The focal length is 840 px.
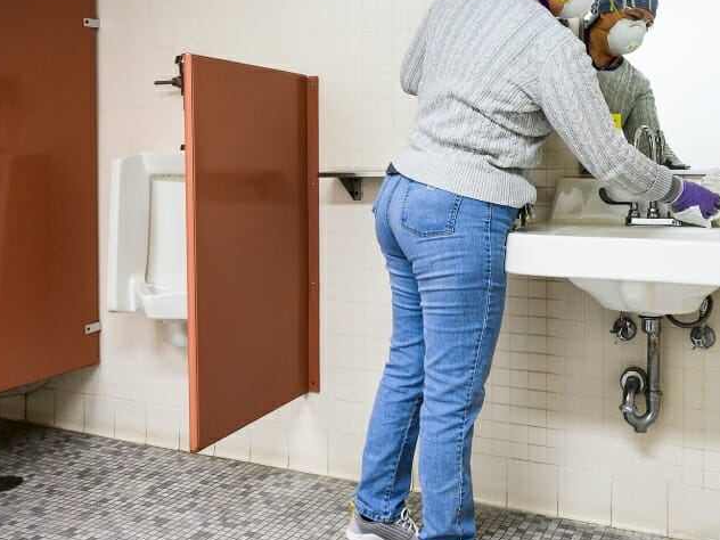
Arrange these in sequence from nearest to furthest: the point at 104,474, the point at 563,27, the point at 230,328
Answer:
1. the point at 563,27
2. the point at 230,328
3. the point at 104,474

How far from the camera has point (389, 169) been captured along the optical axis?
1862 mm

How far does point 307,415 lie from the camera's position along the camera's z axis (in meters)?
2.59

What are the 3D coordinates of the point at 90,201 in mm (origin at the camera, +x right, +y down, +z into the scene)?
(-903, -234, 2879)

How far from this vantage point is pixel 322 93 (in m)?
2.45

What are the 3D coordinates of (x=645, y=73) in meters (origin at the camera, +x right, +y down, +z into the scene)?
(0.70, -0.48, 2.00)

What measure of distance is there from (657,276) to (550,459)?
88 cm

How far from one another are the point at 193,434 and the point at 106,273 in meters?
1.10

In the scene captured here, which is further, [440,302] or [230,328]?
[230,328]

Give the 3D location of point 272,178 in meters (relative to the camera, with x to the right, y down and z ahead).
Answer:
(-0.24, -0.25, 2.30)

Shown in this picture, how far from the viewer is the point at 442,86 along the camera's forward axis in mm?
1733

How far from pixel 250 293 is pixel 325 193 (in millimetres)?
435

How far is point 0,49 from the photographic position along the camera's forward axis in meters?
2.53

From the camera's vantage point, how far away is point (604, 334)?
216cm

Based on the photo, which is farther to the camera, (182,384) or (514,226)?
(182,384)

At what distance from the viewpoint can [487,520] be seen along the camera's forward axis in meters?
2.24

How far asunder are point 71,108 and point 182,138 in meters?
0.38

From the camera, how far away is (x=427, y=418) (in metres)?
1.83

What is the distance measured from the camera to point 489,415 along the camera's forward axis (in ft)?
7.63

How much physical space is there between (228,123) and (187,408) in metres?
1.13

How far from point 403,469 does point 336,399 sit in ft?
1.80

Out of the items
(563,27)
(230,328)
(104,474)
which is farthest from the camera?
(104,474)

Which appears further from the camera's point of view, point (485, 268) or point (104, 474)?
point (104, 474)
